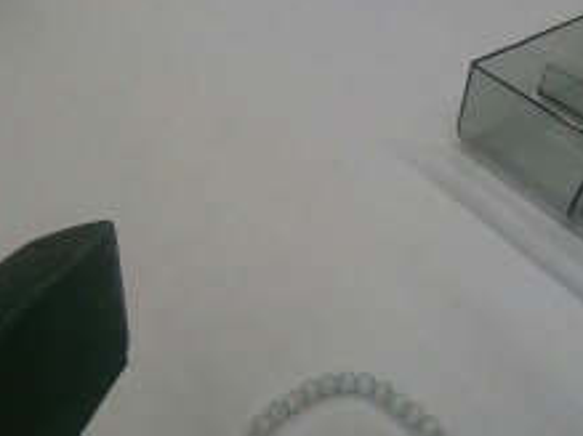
The camera sees point column 243, row 14 at a depth of 33.2 centimetres.
The distance from point column 336, row 365 to point column 35, row 6 is 26.8 centimetres.
The distance from the camera to point column 549, row 245 is 21.7 centimetres.
Along the viewing axis, point column 419, row 248 lies beyond point column 336, row 365 by 3.4 centimetres.
Point column 110, row 86 is at a depth of 27.8 centimetres.
The depth of point column 525, row 400 is 17.2 centimetres.
From the lens, point column 35, row 6 is about 32.7 centimetres away.
